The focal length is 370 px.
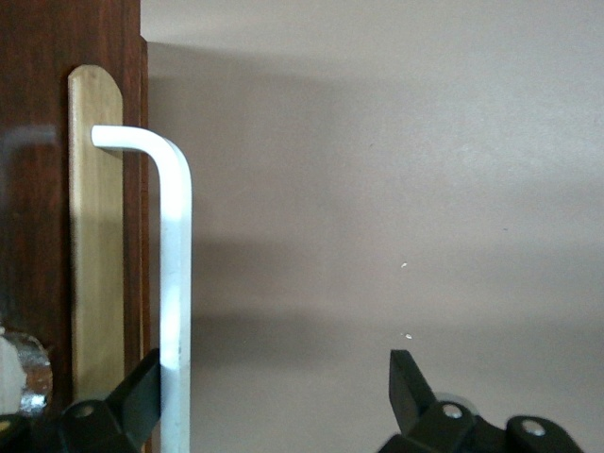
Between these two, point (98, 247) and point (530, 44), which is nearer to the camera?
point (98, 247)

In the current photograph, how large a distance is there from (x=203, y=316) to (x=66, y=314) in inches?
6.37

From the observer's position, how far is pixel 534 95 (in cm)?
25.4

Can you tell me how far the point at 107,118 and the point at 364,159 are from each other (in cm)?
17.5

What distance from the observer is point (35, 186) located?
0.388ft

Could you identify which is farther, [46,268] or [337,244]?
[337,244]

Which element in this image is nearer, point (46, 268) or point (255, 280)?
point (46, 268)

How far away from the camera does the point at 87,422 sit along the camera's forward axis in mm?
98

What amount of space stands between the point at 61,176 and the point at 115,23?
6.9 centimetres

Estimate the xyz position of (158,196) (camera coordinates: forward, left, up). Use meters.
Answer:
(0.276, 0.111, 0.026)

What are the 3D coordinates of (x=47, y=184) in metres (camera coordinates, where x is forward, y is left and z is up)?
(0.122, 0.087, 0.016)

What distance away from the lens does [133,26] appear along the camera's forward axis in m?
0.156

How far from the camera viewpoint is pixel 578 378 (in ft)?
0.870

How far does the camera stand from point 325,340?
27.9 cm

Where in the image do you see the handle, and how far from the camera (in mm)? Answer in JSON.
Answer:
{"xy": [176, 282], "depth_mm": 128}

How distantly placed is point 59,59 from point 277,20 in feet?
0.592

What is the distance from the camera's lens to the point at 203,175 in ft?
0.910

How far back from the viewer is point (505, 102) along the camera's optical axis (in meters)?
0.256
